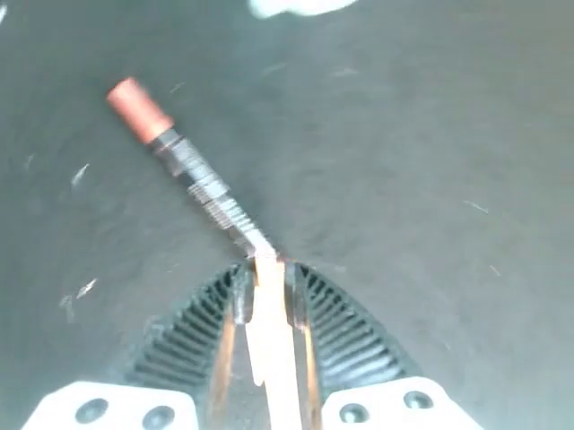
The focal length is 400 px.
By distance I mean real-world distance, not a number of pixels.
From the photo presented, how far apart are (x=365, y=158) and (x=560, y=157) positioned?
0.390 feet

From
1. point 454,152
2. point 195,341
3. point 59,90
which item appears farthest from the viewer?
point 454,152

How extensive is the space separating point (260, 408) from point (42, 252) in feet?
0.41

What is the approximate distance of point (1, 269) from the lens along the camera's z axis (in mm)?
171

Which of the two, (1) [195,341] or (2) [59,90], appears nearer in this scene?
(1) [195,341]

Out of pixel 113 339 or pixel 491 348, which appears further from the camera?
pixel 491 348

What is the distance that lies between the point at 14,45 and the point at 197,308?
13.9cm

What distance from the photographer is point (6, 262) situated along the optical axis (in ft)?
0.56

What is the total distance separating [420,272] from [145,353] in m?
0.16

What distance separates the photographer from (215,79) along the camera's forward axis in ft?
0.60

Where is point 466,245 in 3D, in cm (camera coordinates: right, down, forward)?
(9.3, 1.7, 22.2)

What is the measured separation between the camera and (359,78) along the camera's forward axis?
20.0 centimetres

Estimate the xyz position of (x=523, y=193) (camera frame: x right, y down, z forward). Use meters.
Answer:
(0.127, -0.012, 0.228)

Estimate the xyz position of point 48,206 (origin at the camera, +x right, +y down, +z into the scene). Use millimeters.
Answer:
(-106, -4, 173)

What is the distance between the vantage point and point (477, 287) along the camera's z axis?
226 millimetres

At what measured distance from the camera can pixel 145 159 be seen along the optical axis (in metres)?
0.18

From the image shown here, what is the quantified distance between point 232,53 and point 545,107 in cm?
17.3

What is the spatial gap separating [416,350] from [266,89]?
15.7cm

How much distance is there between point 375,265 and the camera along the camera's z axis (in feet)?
0.69

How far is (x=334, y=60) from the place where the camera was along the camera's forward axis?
0.20 meters

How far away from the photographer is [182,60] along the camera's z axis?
17.9 cm

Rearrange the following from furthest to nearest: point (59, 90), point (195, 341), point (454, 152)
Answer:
point (454, 152), point (59, 90), point (195, 341)

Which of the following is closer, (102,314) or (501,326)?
(102,314)
